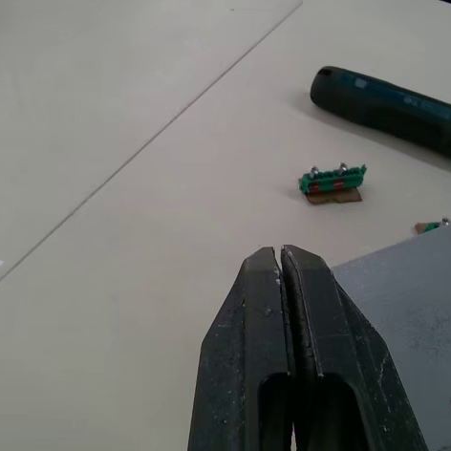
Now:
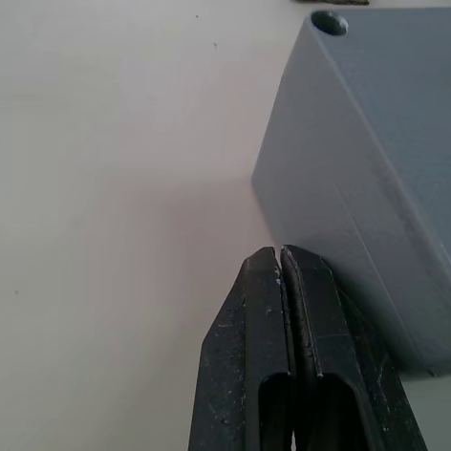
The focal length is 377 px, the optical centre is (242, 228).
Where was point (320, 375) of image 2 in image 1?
on the gripper
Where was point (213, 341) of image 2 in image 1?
on the gripper
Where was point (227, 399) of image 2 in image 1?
on the gripper
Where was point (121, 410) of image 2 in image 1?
out of view
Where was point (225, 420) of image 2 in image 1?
on the gripper
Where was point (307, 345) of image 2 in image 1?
on the gripper
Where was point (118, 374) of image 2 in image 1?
out of view
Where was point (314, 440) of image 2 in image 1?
on the gripper
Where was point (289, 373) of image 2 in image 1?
on the gripper
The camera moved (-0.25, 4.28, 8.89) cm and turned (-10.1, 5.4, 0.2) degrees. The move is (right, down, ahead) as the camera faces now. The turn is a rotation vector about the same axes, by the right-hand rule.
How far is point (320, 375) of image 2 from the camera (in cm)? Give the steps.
Same point in image 1: it moves with the camera, so can't triangulate
Estimated depth ~ 5.8 cm
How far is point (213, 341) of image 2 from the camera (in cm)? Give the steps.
Same point in image 1: it moves with the camera, so can't triangulate
Estimated depth ~ 6.4 cm
